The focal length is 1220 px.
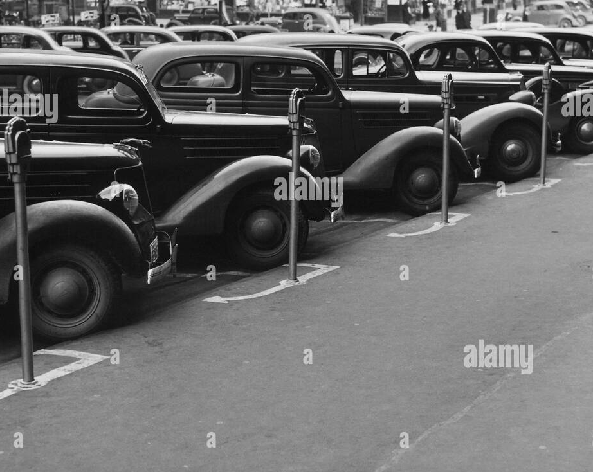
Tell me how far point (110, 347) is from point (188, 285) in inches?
80.1

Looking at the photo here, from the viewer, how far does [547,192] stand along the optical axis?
49.6 ft

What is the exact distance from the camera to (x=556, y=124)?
18.6 meters

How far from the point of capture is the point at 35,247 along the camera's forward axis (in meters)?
8.76

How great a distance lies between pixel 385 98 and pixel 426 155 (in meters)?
1.02

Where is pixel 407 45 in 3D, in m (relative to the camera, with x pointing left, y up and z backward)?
(-1.59, 2.73, -17.36)

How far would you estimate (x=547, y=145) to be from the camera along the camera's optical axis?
1642 centimetres

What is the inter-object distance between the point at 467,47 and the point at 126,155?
365 inches

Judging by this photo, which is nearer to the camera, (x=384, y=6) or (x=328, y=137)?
(x=328, y=137)

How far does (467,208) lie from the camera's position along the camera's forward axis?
1412 centimetres

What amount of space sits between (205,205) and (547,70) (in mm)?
6019

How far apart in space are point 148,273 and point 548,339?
302cm

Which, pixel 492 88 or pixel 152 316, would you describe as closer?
pixel 152 316

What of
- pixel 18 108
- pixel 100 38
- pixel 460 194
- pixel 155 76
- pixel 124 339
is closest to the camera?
pixel 124 339

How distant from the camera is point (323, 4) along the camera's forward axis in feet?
192

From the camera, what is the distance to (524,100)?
17.6m

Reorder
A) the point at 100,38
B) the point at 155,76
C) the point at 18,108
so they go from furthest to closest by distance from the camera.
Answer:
the point at 100,38 > the point at 155,76 > the point at 18,108

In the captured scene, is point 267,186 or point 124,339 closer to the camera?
point 124,339

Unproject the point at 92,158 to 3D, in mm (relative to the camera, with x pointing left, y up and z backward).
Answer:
(1556, 592, -9306)

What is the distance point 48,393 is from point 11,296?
1.49 m

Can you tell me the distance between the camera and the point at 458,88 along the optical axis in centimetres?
1719

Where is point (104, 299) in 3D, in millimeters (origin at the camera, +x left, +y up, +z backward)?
(1408, -469, -8943)

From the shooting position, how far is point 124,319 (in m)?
9.48
